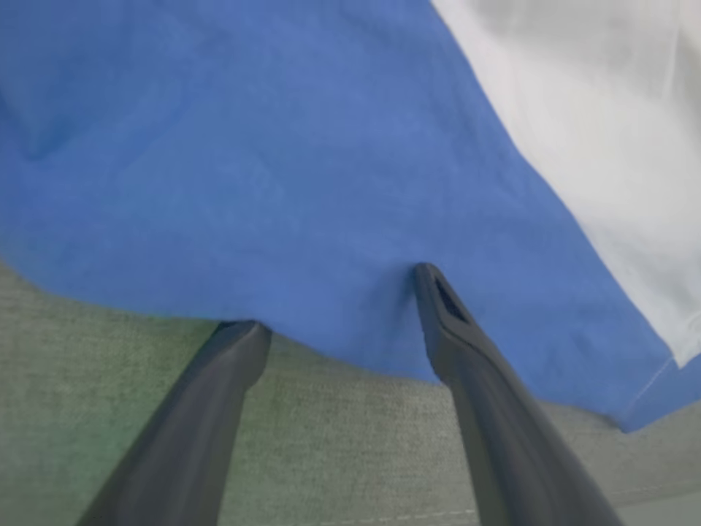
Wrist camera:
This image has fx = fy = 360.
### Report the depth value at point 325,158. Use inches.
3.7

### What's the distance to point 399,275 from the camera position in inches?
4.2

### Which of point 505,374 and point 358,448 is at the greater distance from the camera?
point 358,448

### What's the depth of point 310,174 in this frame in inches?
3.7

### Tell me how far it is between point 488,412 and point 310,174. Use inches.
2.7

